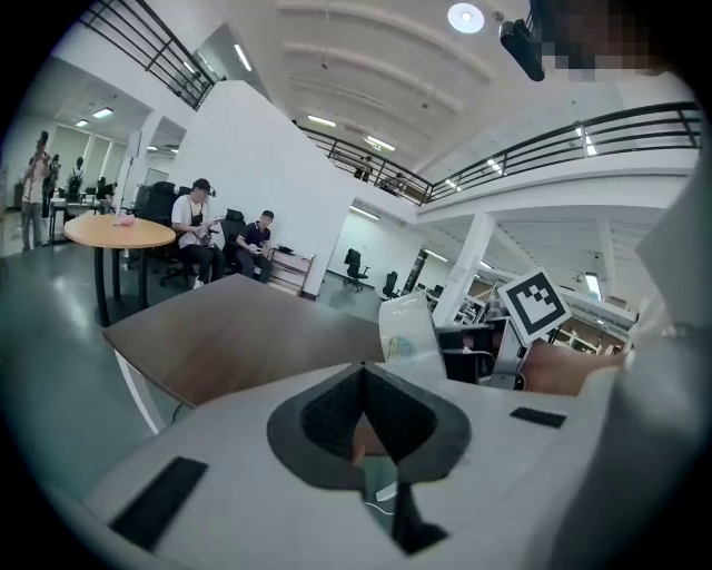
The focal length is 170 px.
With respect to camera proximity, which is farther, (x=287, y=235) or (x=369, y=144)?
(x=369, y=144)

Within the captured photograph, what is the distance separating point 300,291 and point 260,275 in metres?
0.717

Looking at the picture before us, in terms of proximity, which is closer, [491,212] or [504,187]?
[504,187]

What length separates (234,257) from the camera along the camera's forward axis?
230.1cm

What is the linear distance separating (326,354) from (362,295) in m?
4.406

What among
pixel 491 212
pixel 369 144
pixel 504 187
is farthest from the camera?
pixel 369 144

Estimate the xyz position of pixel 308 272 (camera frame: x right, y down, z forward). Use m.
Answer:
(-0.861, -0.150, 2.792)

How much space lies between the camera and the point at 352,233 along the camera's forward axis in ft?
17.843

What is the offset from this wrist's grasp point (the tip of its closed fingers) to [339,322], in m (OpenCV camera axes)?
(-0.117, 0.181, 0.820)

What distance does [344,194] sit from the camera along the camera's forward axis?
2741 mm

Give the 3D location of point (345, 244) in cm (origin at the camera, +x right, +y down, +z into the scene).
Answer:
(-45.4, -122.3, 549.2)

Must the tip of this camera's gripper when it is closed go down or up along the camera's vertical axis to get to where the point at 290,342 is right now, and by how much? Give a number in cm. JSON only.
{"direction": "down", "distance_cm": 18.2}

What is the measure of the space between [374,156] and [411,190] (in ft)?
4.871

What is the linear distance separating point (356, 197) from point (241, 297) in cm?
399.5

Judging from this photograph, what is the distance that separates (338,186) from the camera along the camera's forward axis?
2.688 m

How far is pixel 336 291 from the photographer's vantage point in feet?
14.371

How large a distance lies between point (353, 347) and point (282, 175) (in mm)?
3017

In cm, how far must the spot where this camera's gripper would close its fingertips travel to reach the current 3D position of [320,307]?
94.7

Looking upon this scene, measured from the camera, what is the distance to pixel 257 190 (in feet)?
7.965

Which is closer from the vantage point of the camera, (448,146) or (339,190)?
(339,190)

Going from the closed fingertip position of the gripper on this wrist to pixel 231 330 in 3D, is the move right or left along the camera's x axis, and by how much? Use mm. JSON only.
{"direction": "left", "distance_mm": 460}

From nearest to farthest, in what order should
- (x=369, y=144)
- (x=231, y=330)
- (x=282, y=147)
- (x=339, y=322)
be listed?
(x=231, y=330) → (x=339, y=322) → (x=282, y=147) → (x=369, y=144)

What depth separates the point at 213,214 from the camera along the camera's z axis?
234.5 cm

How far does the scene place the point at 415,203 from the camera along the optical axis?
460.0 cm

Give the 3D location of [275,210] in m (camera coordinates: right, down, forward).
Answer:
(-1.433, -1.200, 2.575)

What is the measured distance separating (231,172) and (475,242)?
4181 millimetres

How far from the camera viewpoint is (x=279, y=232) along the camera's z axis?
8.758 ft
